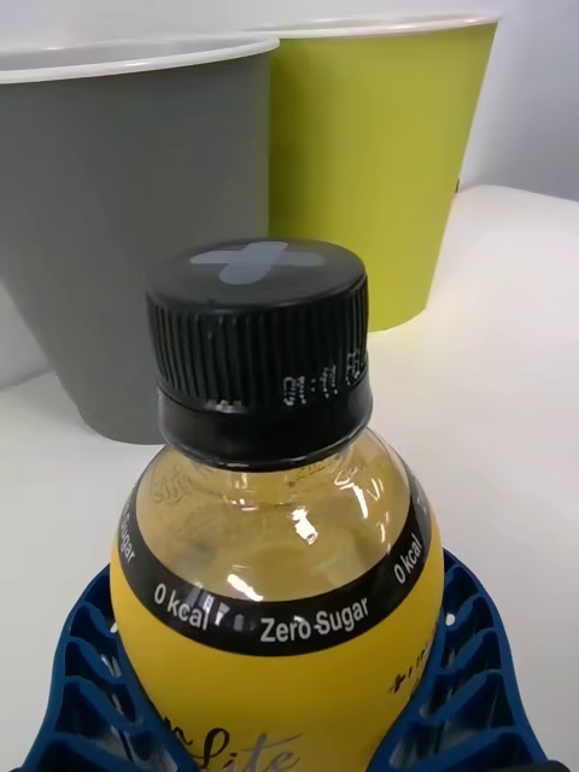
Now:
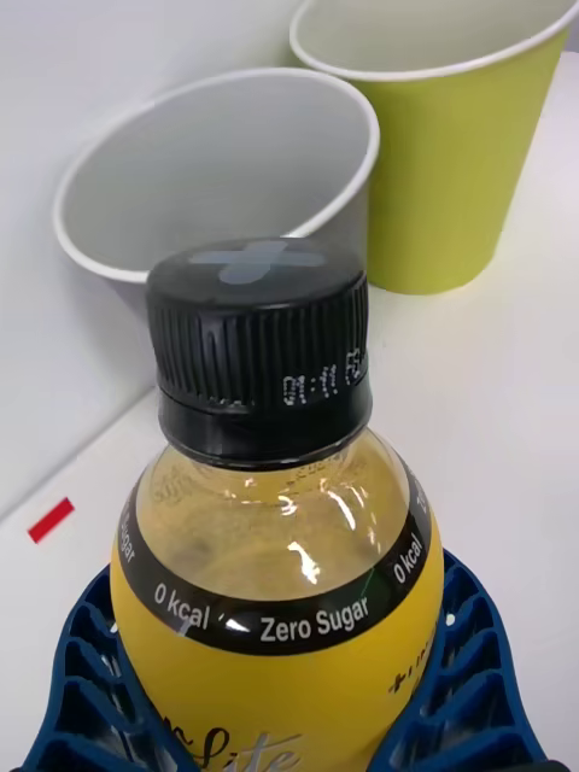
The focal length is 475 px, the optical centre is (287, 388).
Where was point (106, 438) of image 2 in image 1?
out of view
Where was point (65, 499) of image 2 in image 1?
out of view
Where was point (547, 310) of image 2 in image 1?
[477, 355]
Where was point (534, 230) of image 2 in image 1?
[469, 292]
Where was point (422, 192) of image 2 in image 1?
[344, 186]
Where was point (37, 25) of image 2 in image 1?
out of view
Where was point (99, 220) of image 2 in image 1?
out of view
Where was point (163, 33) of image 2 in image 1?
out of view
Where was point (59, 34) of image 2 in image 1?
out of view
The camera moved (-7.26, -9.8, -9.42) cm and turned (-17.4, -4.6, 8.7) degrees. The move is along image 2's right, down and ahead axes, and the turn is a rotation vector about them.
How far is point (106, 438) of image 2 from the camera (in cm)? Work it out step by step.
Same point in image 1: out of view, so can't triangulate
Depth by eye ≈ 49.2 cm
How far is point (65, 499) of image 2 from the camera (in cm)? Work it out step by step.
Same point in image 1: out of view, so can't triangulate
Depth by eye ≈ 46.3 cm
